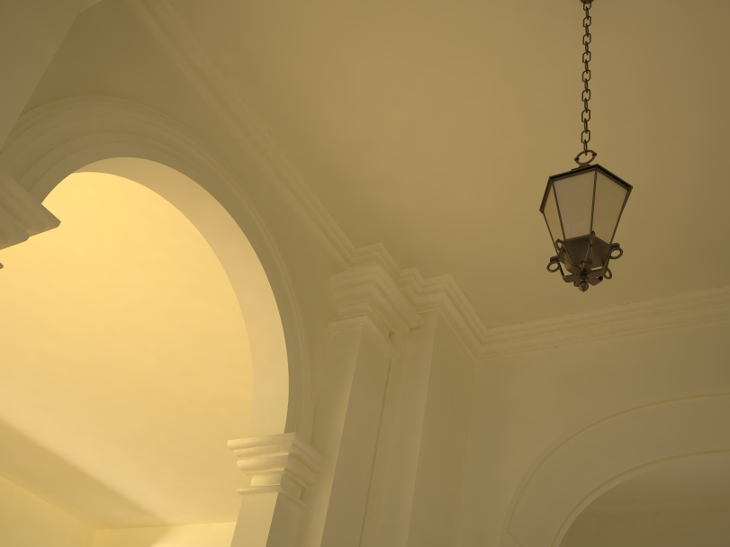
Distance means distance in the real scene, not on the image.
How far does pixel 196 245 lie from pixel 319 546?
3785 millimetres

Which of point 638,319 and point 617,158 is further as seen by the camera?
point 638,319

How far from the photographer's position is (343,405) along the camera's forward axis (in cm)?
682

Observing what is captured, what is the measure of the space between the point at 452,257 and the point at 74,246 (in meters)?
4.23

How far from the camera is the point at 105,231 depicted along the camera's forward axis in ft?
28.1

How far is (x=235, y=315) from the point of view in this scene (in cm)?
940

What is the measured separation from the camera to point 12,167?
4.63 metres

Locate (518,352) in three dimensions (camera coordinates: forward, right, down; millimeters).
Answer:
(8481, 1643, 850)

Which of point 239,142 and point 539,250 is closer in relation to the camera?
point 239,142

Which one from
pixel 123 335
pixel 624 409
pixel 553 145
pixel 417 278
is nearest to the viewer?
pixel 553 145

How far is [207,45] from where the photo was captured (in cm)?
641

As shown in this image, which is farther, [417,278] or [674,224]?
[417,278]

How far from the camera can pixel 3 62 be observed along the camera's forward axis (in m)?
4.38

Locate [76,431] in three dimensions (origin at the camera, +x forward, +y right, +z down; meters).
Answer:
(12.75, -4.80, 2.61)

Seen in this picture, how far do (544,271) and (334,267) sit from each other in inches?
80.7

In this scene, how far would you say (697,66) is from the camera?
19.4 feet

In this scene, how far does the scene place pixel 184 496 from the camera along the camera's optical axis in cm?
1427

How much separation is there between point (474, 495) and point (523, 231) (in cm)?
260

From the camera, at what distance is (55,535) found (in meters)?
15.8

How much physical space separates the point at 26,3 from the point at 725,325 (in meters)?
6.40

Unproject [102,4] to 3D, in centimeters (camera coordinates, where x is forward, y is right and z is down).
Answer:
(570, -183, -185)

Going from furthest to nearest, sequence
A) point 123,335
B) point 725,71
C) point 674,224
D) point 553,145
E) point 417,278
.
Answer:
point 123,335 → point 417,278 → point 674,224 → point 553,145 → point 725,71

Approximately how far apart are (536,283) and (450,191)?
1.48 meters
